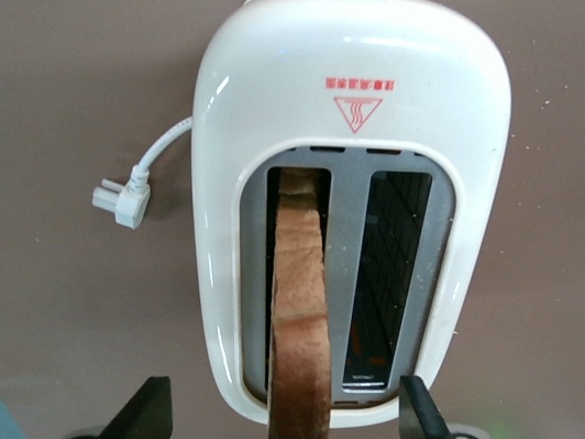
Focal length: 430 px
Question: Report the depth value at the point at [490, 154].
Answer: 15.9 cm

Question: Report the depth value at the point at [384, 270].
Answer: 20.3 cm

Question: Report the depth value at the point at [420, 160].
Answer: 16.1 cm

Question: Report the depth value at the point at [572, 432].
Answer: 50.6 cm

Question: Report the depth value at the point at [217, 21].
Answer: 28.3 cm

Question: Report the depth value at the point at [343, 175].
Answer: 16.6 cm

